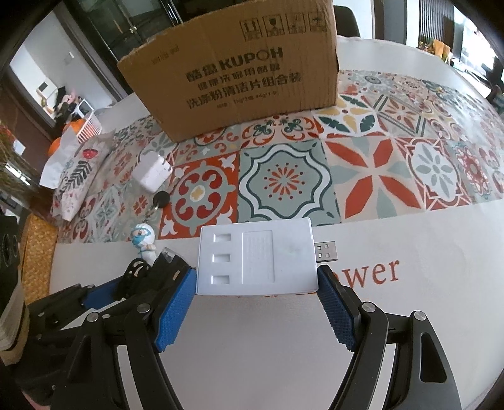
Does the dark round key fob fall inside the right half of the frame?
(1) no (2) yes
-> 1
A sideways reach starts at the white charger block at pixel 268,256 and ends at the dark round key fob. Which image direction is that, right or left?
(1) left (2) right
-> 1
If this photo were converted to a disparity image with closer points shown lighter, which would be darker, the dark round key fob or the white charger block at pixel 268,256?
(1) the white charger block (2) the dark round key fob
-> 2
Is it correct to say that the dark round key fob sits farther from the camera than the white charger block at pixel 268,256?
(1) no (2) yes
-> 2
